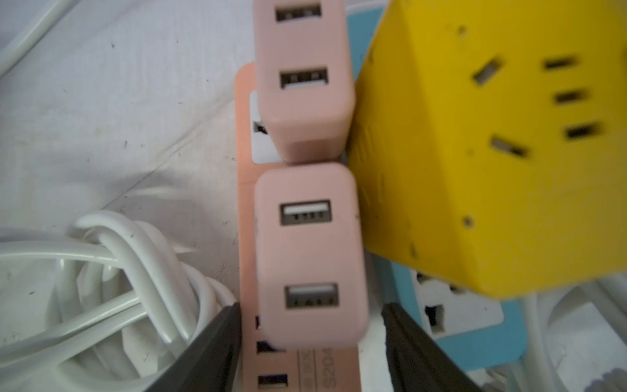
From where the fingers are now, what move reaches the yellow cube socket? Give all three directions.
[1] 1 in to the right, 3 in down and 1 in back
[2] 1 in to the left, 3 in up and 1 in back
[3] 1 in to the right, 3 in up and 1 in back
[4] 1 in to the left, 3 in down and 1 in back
3

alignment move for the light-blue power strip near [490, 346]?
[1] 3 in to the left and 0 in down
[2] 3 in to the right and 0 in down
2

